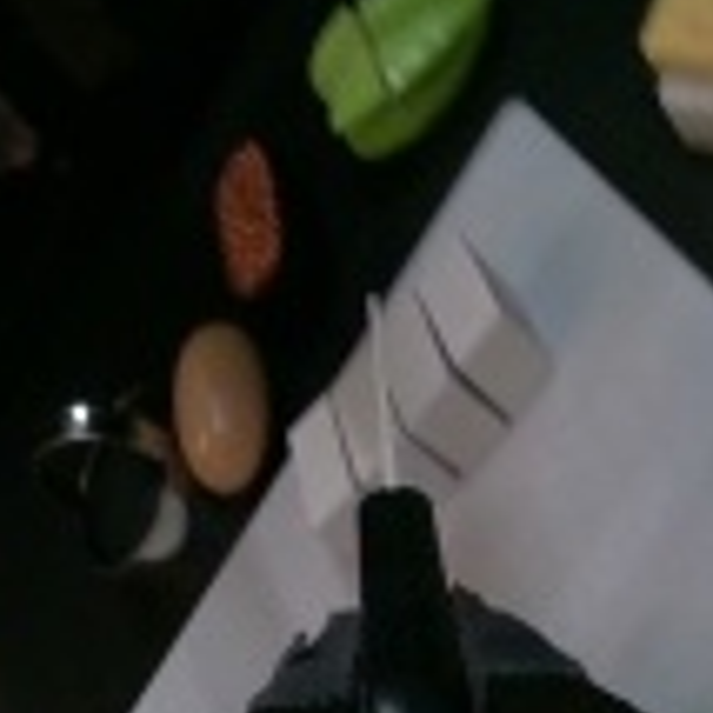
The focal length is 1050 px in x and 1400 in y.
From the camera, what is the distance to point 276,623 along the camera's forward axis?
42.9cm

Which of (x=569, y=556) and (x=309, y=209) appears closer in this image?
(x=569, y=556)

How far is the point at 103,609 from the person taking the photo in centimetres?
51.7

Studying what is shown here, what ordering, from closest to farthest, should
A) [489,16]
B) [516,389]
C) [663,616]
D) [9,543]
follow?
[663,616] → [516,389] → [489,16] → [9,543]

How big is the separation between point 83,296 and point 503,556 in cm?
33.8

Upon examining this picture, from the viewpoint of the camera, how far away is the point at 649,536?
33.1 cm

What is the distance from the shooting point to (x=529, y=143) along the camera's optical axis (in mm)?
421

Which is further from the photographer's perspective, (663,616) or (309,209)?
(309,209)

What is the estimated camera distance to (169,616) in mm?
479

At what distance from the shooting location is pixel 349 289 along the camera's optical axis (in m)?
0.464

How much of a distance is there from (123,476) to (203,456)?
5.1 centimetres

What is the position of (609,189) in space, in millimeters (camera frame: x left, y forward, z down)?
(-92, 387, -44)

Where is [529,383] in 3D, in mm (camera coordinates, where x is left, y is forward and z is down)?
(-61, 373, 8)

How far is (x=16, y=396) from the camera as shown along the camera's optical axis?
2.096ft

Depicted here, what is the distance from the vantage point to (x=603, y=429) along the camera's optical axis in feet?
1.166

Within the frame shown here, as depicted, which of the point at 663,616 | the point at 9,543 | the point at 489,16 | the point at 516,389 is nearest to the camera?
the point at 663,616

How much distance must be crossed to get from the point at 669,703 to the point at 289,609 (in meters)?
0.169

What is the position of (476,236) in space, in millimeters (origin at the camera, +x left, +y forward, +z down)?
(-47, 422, -35)

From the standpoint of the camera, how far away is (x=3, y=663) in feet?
1.859

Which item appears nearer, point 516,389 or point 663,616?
point 663,616

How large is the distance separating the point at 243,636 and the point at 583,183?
195 mm

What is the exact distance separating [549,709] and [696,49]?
10.78 inches

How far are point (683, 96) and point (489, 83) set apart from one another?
4.27 inches
